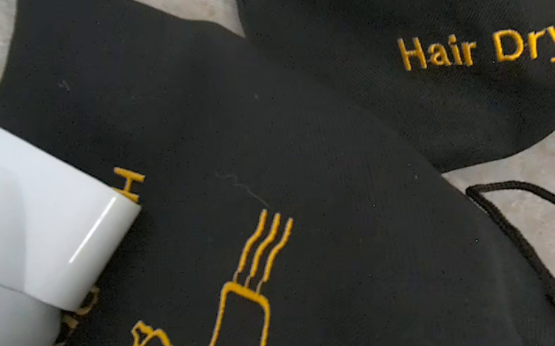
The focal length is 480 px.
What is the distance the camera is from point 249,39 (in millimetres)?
224

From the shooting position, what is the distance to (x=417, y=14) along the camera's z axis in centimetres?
18.2

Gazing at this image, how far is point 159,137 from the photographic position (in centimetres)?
20.5

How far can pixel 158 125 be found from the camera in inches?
8.16

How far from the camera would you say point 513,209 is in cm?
21.7

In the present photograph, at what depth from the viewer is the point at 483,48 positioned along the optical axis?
178 millimetres

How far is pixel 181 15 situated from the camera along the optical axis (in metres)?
0.238

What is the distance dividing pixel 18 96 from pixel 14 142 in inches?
2.39

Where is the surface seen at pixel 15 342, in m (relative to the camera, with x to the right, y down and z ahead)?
(-0.075, 0.049, 0.165)

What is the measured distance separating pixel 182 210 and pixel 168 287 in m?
0.026

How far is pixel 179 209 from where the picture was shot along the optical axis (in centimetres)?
18.7

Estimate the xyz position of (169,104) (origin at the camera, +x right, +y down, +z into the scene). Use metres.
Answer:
(-0.038, -0.024, 0.208)

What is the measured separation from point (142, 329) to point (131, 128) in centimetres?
7.4

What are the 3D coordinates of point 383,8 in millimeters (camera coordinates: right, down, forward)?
(42, -59, 188)

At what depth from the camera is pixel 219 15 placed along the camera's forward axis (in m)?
0.239
